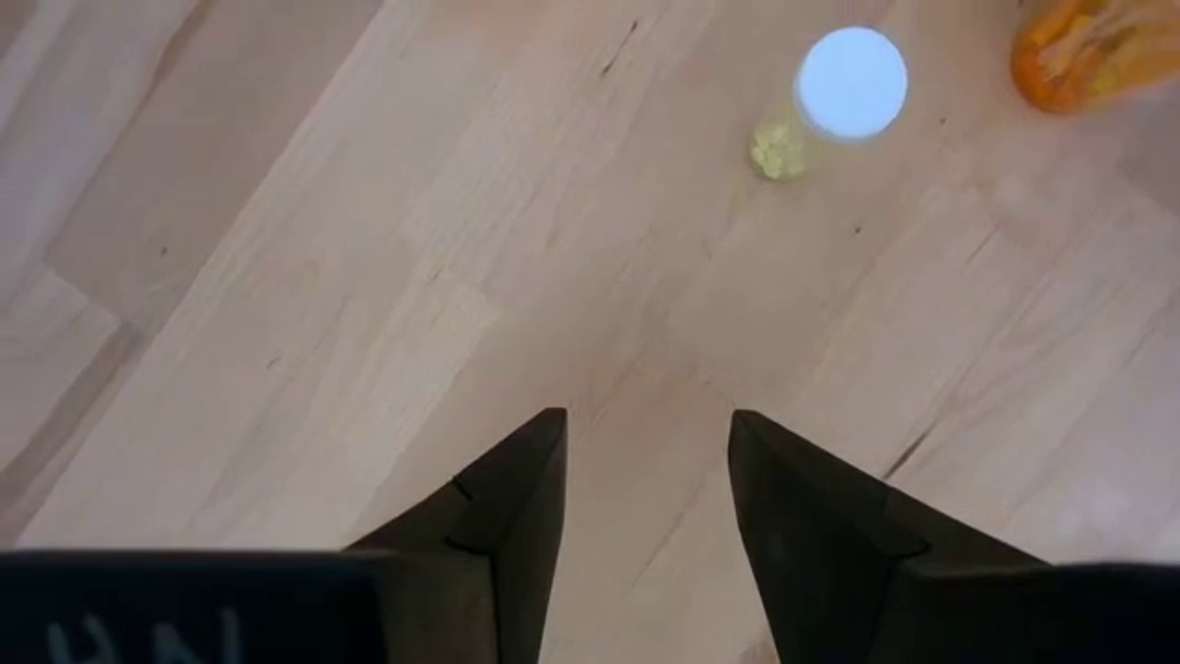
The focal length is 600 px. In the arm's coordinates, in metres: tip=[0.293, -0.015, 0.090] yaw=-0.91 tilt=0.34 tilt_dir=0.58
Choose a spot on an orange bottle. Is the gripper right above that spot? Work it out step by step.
Orange bottle: at (1096, 48)
Where the gripper would land: (617, 391)
Gap right in the image: about 0.153 m
Gap up in the image: about 0.112 m
Image right, in the arm's axes = (cos(yaw), sin(yaw)) = (cos(-0.91), sin(-0.91)) = (0.614, -0.790)
Image up, in the arm's axes = (-sin(yaw), cos(yaw)) = (0.790, 0.614)
Move = gap right * image right + gap up * image up = 0.153 * (0.614, -0.790) + 0.112 * (0.790, 0.614) = (0.182, -0.052) m
Target = tip + move = (0.293, -0.015) + (0.182, -0.052) = (0.475, -0.067) m
Distance to move = sqrt(0.182^2 + (-0.052)^2) = 0.189 m
Lined up (within 0.02 m)? 0.189 >= 0.02, so no
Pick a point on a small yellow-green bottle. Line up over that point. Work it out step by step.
Small yellow-green bottle: at (850, 85)
Where the gripper would land: (617, 391)
Gap right in the image: about 0.053 m
Gap up in the image: about 0.081 m
Image right, in the arm's axes = (cos(yaw), sin(yaw)) = (cos(-0.91), sin(-0.91)) = (0.614, -0.790)
Image up, in the arm's axes = (-sin(yaw), cos(yaw)) = (0.790, 0.614)
Move = gap right * image right + gap up * image up = 0.053 * (0.614, -0.790) + 0.081 * (0.790, 0.614) = (0.097, 0.008) m
Target = tip + move = (0.293, -0.015) + (0.097, 0.008) = (0.390, -0.007) m
Distance to move = sqrt(0.097^2 + 0.008^2) = 0.097 m
Lined up before moving (within 0.02 m)? 0.097 >= 0.02, so no
